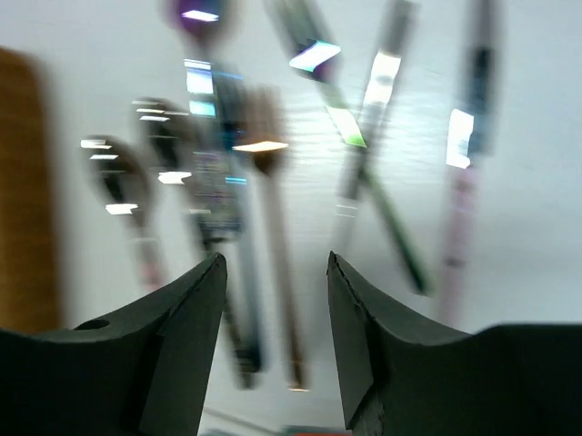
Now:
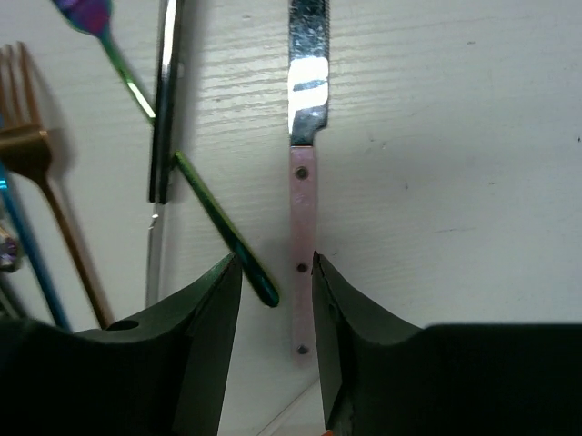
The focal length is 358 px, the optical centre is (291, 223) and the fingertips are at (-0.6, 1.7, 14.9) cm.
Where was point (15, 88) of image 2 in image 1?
[264, 115]
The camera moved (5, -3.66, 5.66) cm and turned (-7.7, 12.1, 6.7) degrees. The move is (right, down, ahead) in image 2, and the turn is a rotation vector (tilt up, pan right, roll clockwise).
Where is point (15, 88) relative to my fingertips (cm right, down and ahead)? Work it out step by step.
Same point in image 1: (264, 115)
Lens distortion: small
Without the rotation = (264, 115) rotated by (7.7, -12.1, -6.7) degrees = (165, 63)
Parallax in x = 165 - 15 = 150 px
Pixels from centre = 165 - 291 = -126 px
Depth = (focal length × move right - pixels from centre × move ahead) / parallax = (358 × 5 - (-126) × 5.66) / 150 = (1790 - (-713.16)) / 150 = 2503.16 / 150 = 16.7 cm
Right of the camera ≈ -13.1 cm
Down from the camera ≈ -6.4 cm
From the fingertips = (right, down, depth) - fingertips = (-13.1, -6.4, 16.7) - (-0.6, 1.7, 14.9) = (-12.5, -8.1, 1.8) cm
Between the fingers? no
